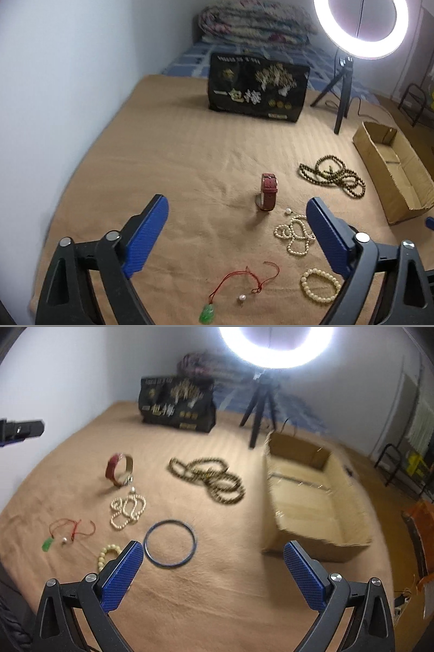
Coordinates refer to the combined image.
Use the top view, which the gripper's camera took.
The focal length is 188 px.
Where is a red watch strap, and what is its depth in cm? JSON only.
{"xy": [269, 190], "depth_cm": 25.3}
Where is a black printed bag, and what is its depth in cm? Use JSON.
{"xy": [258, 91], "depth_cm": 43.0}
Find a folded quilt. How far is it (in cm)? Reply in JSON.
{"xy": [256, 24], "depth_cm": 95.6}
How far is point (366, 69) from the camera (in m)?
1.481
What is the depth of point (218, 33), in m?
0.991
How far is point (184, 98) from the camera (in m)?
0.499
